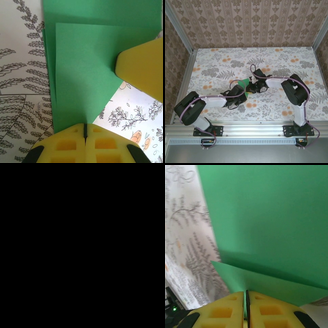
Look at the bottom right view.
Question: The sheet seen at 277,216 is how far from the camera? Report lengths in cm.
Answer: 6.9 cm

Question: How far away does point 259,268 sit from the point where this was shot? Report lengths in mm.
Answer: 92 mm

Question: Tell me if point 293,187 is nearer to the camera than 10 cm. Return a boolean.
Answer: True

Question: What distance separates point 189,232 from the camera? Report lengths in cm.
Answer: 15.7 cm

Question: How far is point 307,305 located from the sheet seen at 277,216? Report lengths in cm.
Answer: 5.3 cm

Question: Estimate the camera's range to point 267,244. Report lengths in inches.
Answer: 3.2 in

